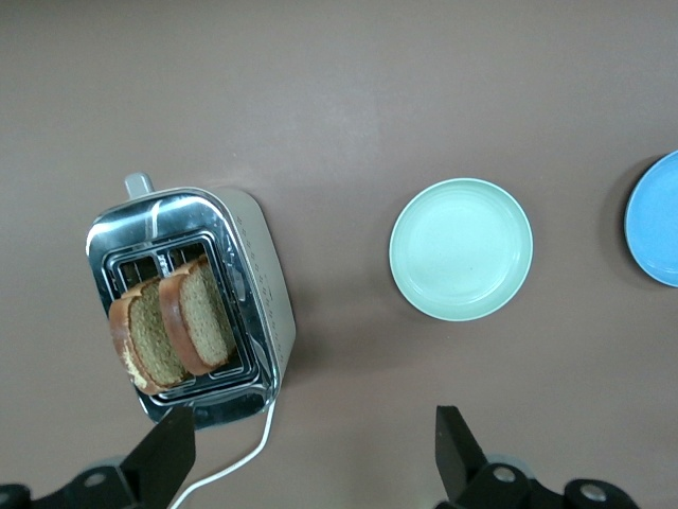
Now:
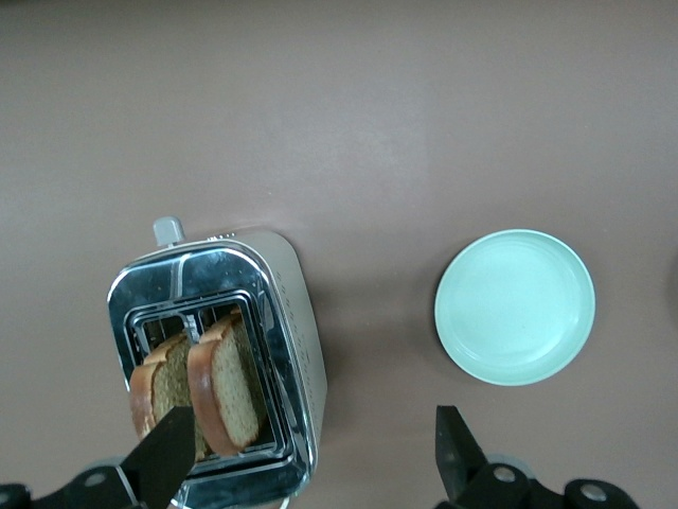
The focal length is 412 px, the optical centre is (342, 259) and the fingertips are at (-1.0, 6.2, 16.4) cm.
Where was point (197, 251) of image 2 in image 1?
[163, 198]
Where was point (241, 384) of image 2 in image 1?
[209, 315]
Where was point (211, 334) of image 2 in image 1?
[179, 270]
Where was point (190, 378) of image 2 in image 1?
[161, 305]
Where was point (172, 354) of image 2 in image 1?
[146, 291]
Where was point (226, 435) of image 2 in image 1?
[195, 353]
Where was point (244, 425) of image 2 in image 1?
[213, 349]
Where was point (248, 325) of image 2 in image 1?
[212, 261]
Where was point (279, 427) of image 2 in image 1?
[244, 352]
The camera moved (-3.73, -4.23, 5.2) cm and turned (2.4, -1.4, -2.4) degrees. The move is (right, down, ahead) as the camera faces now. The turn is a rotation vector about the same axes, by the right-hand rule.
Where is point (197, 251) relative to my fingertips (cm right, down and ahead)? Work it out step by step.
Match in image 1: (163, 198)
Lens distortion: small
Without the rotation = (163, 198) rotated by (-2.4, 1.4, 2.4) degrees = (178, 209)
Parallax in y = 209 - 251 = -42 px
Pixels from centre = 209 - 259 = -50 px
Depth = (focal length * move down - pixels from centre * move ahead) / parallax = (412 * (-4.23) - (-50) * 5.2) / (-42) = (-1742.76 - (-260)) / (-42) = -1482.76 / (-42) = 35.3 cm
Right of the camera = (x - centre x) * depth / focal length = (197 - 342) * 35.3 / 412 = -12.4 cm
Down from the camera = (y - centre y) * depth / focal length = (251 - 259) * 35.3 / 412 = -0.7 cm
From the fingertips = (right, down, depth) - fingertips = (-12.4, -0.7, 35.3) - (-1.0, 6.2, 16.4) = (-11.4, -6.9, 18.9) cm
Would the fingertips close on that exact spot? no
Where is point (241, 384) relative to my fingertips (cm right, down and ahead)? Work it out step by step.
Match in image 1: (209, 315)
Lens distortion: small
Without the rotation = (209, 315) rotated by (-2.4, 1.4, 2.4) degrees = (217, 327)
Parallax in y = 327 - 384 = -57 px
Pixels from centre = 327 - 259 = 68 px
Depth = (focal length * move down - pixels from centre * move ahead) / parallax = (412 * (-4.23) - 68 * 5.2) / (-57) = (-1742.76 - 353.6) / (-57) = -2096.36 / (-57) = 36.8 cm
Right of the camera: about -9.0 cm
Down from the camera: about 11.3 cm
From the fingertips = (right, down, depth) - fingertips = (-9.0, 11.3, 36.8) - (-1.0, 6.2, 16.4) = (-8.0, 5.1, 20.4) cm
Would the fingertips close on that exact spot? no
